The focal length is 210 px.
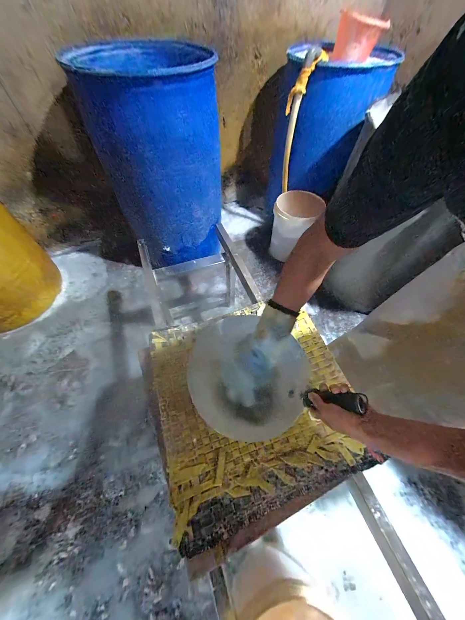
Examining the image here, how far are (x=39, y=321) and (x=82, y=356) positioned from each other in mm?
345

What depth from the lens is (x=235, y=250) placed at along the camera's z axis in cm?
155.1

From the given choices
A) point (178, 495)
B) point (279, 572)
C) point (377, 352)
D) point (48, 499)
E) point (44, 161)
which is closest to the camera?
point (178, 495)

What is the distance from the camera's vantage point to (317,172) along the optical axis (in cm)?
127.5

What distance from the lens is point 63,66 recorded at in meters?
0.694

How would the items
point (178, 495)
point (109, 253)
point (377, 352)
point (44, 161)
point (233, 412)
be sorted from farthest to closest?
point (109, 253), point (44, 161), point (377, 352), point (233, 412), point (178, 495)

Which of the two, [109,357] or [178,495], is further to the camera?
[109,357]

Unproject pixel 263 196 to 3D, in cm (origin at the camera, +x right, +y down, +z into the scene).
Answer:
(27.4, -98.6, 183.1)

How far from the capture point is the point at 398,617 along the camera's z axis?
0.679 metres

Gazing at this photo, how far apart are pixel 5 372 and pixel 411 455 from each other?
1.524 metres

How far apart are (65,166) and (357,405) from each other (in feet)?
5.608

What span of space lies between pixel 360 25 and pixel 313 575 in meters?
2.257

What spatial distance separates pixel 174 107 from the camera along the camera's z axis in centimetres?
80.0

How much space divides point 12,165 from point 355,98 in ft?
5.569

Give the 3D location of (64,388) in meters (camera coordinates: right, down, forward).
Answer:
(-0.803, 0.376, 1.003)

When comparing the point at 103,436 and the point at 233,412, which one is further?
the point at 103,436

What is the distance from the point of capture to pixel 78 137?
1061 millimetres

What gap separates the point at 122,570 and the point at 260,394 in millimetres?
811

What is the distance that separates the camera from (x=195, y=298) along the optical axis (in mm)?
1379

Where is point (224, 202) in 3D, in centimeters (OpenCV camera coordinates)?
(-7.0, -91.9, 180.3)

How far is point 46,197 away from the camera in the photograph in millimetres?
1185

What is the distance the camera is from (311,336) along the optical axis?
25.25 inches

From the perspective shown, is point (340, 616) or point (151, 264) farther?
point (151, 264)
